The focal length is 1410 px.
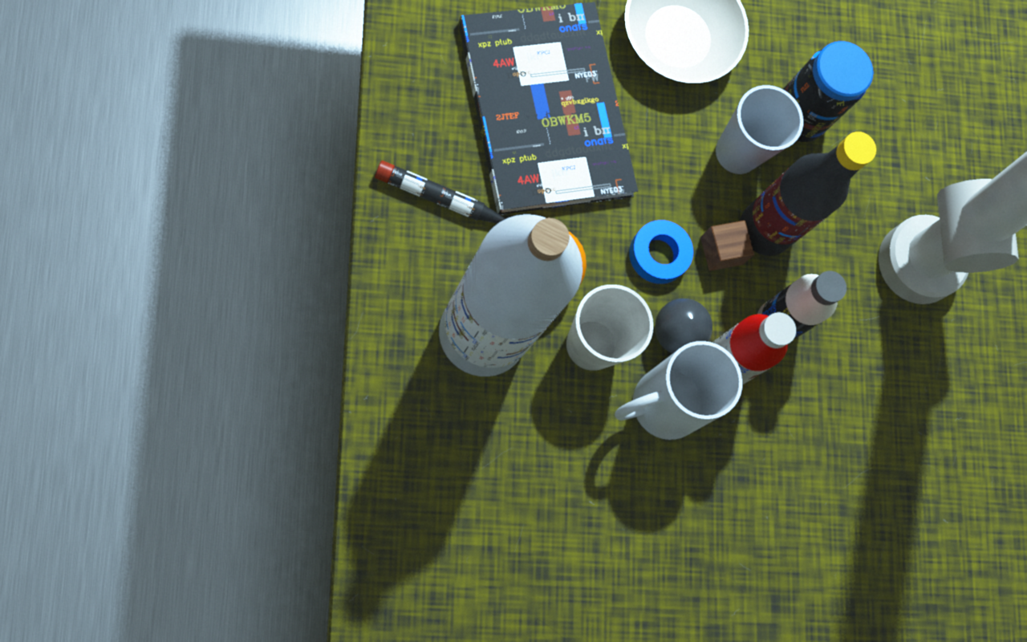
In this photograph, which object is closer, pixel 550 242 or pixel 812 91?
pixel 550 242

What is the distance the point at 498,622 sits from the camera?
1.313 meters

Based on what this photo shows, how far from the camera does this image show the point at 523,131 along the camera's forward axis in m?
1.422

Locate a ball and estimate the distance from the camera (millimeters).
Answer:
[682,324], 1362 millimeters

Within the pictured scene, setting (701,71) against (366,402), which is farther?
(701,71)

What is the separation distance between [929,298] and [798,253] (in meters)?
0.140

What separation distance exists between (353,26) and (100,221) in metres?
0.489

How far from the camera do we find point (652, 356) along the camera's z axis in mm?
1406

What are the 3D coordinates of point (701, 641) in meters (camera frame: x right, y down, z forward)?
(0.180, 0.306, 1.345)

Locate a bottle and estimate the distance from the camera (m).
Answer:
(805, 195), 1.315 m

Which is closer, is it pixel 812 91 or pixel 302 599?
pixel 812 91

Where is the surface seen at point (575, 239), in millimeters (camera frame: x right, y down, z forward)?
(60, -79, 1361)

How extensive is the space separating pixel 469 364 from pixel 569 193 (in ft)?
0.690

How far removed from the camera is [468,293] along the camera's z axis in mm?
1200

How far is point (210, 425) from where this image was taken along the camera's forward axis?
1.980m

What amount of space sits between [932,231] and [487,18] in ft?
1.636

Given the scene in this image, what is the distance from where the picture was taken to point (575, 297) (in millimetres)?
1407

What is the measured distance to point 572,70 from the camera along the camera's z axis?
144.9 centimetres

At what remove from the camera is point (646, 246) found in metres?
1.414
